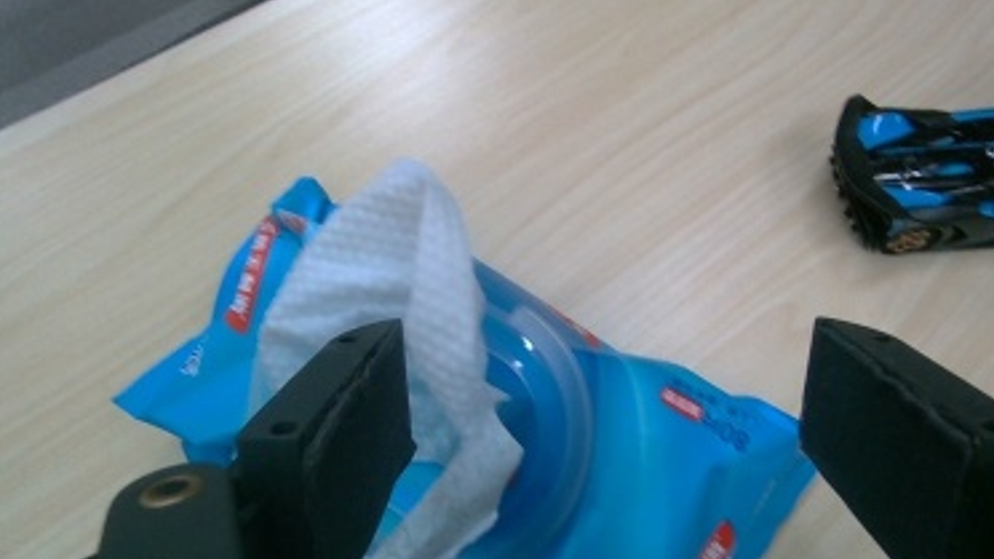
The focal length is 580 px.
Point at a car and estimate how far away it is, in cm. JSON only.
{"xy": [984, 177], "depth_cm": 24.8}
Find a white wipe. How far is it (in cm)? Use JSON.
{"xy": [386, 266], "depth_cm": 13.2}
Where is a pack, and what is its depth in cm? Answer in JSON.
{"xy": [677, 509], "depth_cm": 14.6}
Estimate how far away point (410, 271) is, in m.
0.131
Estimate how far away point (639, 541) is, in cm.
14.4
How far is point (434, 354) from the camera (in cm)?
10.9
